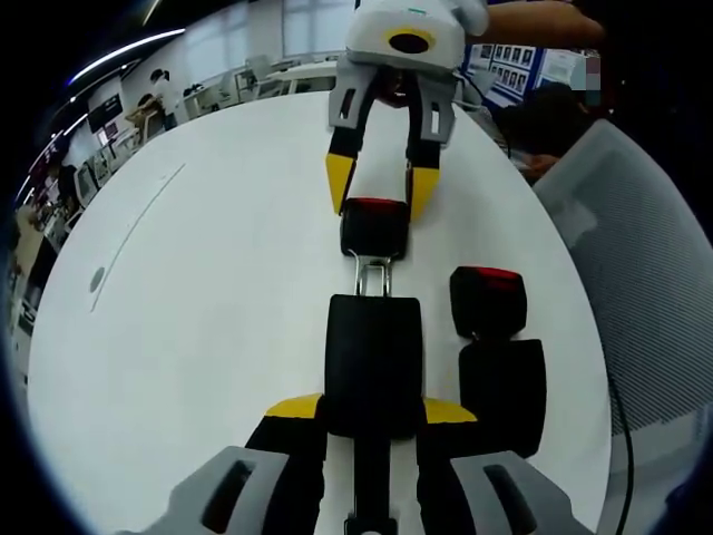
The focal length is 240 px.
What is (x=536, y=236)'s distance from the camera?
0.696 ft

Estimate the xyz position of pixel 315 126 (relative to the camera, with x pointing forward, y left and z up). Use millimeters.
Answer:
(328, 85, 263)

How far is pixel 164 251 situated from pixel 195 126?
557 mm

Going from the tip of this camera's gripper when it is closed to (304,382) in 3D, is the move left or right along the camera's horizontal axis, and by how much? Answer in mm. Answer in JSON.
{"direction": "left", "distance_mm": 41}

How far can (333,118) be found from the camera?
14.9cm

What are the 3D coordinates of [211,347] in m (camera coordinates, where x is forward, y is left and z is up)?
(0.135, 0.108, -0.045)

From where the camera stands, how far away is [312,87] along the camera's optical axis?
1.600 m

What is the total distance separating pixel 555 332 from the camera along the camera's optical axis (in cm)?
15.3

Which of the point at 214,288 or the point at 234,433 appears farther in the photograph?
the point at 214,288

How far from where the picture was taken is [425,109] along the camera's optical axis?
0.146m

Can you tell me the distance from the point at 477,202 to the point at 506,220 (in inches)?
1.49

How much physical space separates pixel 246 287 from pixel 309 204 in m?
0.097

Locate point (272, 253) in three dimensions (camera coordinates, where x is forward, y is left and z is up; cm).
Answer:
(17.8, 7.5, 2.4)

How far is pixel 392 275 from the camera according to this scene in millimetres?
173

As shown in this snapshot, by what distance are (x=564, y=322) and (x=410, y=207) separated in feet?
0.582

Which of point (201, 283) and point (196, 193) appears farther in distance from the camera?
point (196, 193)

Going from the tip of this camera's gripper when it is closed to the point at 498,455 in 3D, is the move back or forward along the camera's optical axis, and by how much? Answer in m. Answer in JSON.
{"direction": "back", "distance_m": 0.066}

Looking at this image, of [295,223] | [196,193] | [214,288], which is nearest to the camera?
[214,288]

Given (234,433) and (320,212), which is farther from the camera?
(320,212)

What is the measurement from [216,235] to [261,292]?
8.6 cm

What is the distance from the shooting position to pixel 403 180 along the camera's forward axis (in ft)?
0.789

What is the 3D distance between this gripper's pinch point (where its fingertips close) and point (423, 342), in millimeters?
50

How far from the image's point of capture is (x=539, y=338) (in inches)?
5.94

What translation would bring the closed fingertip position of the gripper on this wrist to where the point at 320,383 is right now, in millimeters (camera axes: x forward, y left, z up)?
(15, 31, -2)

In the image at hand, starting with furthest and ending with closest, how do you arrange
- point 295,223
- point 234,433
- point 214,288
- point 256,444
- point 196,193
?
point 196,193 > point 295,223 > point 214,288 > point 234,433 > point 256,444

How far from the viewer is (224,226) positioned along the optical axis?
192 millimetres

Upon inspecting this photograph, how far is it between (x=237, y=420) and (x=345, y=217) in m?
0.161
